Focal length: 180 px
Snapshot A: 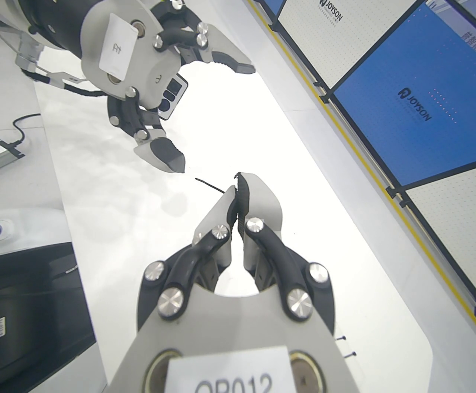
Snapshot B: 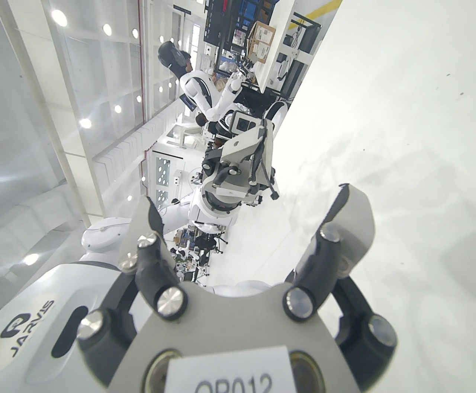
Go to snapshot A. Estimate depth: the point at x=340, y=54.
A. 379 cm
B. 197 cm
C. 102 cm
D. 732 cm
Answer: B.
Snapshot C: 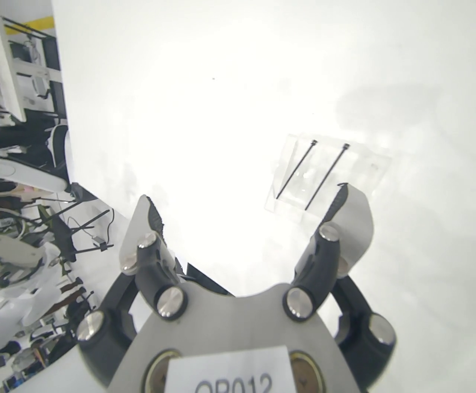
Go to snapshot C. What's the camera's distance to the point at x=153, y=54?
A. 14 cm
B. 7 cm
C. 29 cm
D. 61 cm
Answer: C.
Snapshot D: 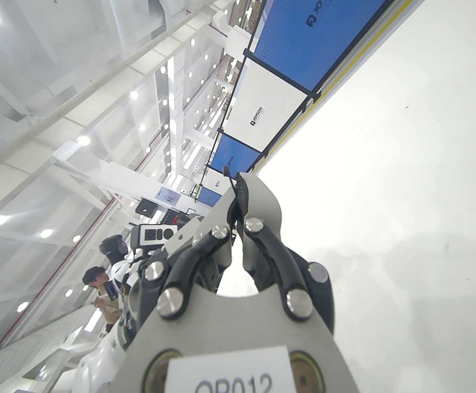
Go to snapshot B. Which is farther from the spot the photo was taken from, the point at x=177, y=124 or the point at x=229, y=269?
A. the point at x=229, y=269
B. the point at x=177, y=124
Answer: B.
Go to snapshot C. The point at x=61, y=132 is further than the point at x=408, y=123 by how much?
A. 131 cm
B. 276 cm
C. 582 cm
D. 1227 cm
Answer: A.
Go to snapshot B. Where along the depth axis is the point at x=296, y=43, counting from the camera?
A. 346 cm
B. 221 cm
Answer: B.
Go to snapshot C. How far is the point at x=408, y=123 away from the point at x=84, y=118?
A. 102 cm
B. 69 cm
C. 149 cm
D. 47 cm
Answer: B.
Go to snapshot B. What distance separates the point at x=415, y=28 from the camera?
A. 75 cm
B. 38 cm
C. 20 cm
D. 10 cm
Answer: C.
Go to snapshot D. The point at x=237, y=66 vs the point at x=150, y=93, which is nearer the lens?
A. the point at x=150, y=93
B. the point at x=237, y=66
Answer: A.
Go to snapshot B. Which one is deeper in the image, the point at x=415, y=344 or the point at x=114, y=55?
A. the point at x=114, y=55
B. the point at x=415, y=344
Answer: A.
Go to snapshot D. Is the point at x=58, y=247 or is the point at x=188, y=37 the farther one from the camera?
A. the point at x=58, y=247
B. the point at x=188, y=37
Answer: B.
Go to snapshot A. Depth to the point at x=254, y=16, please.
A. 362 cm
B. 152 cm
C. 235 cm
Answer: C.
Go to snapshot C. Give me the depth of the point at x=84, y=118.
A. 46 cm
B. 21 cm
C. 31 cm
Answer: A.
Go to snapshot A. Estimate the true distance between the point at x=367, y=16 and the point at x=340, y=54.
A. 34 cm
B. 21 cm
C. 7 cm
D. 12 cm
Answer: A.
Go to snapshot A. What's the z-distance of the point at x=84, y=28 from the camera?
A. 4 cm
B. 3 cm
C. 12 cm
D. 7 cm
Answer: C.
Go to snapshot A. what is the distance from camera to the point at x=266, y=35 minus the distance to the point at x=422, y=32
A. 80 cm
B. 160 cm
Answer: A.
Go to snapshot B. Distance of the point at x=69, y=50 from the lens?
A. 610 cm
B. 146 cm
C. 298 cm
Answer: C.
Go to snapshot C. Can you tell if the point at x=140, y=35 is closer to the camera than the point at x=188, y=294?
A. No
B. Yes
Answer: A.
